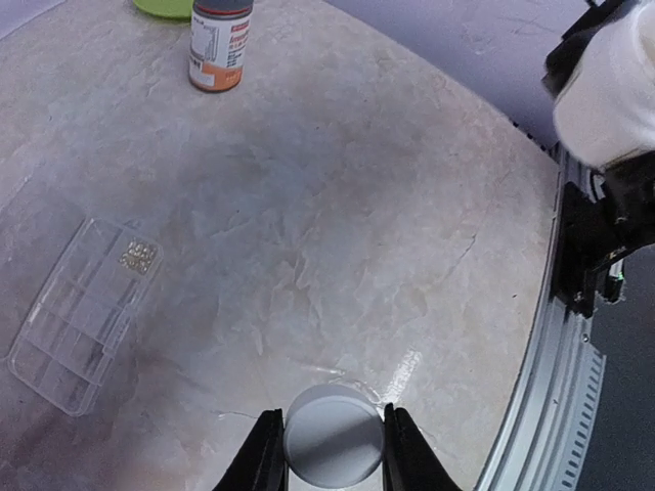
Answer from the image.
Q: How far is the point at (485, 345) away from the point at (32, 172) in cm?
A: 41.7 cm
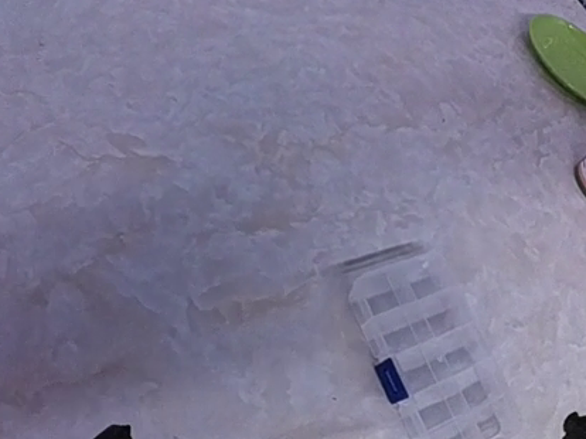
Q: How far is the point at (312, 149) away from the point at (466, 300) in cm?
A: 14.9 cm
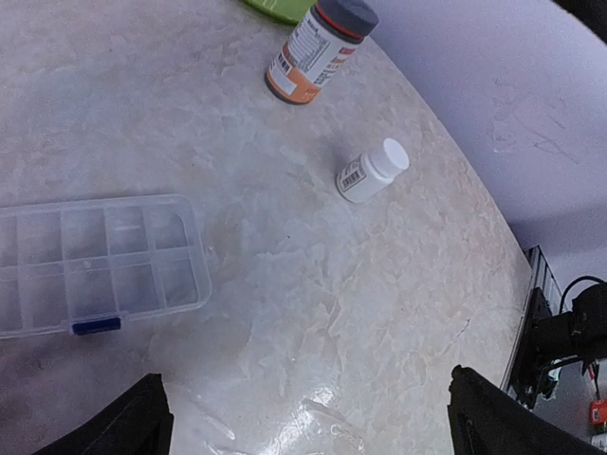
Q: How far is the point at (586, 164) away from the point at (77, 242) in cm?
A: 65.2 cm
